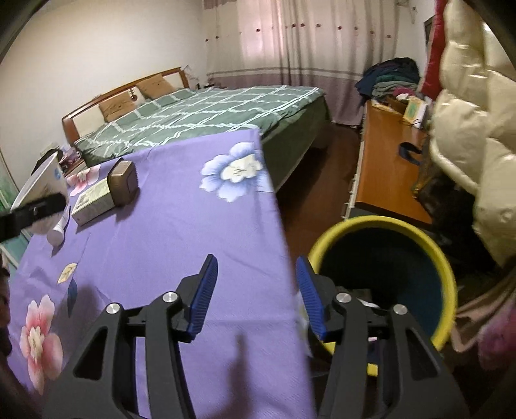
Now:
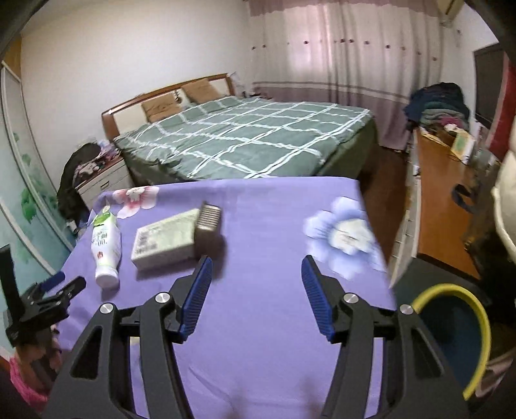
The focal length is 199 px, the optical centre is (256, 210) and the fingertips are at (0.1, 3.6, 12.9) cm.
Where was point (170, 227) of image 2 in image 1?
[99, 186]
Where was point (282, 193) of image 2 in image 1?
[191, 149]
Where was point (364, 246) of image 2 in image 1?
[250, 174]
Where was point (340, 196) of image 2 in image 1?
[240, 142]
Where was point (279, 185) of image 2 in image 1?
[189, 143]
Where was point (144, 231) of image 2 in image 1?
[83, 194]
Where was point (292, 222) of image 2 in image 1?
[194, 168]
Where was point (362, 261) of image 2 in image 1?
[247, 186]
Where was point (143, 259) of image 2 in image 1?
[79, 212]
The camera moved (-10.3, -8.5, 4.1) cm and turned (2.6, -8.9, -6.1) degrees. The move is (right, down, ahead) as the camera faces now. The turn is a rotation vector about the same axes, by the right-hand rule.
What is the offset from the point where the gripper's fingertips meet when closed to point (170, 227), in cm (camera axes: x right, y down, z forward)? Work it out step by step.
Match in image 1: (99, 186)
Lens distortion: too large to triangulate
Estimated depth ≈ 28.0 cm
Right of the camera ≈ -12.9 cm
Down from the camera ≈ 2.5 cm
From the fingertips = (right, down, depth) - fingertips = (-12.9, 2.5, 28.0) - (0.1, 3.6, 12.9) = (-13.0, -1.1, 15.1) cm
Between the fingers? no
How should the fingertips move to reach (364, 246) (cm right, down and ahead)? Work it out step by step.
Match in image 1: (250, 174)
Lens distortion: too large to triangulate
Estimated depth ≈ 23.7 cm
Right of the camera ≈ 14.6 cm
Down from the camera ≈ 4.8 cm
From the fingertips = (right, down, depth) - fingertips = (14.6, 4.8, 23.7) - (0.1, 3.6, 12.9) = (14.5, 1.2, 10.8) cm
Between the fingers? no
